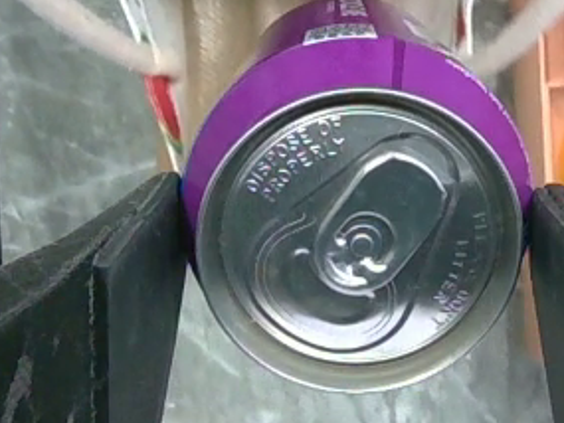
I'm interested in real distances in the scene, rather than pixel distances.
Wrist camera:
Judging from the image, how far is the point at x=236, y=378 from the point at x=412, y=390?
10.1 cm
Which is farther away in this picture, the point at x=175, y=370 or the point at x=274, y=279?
the point at x=175, y=370
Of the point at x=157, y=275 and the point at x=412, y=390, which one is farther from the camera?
the point at x=412, y=390
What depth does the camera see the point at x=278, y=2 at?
43.5 cm
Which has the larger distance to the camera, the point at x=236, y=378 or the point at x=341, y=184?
the point at x=236, y=378
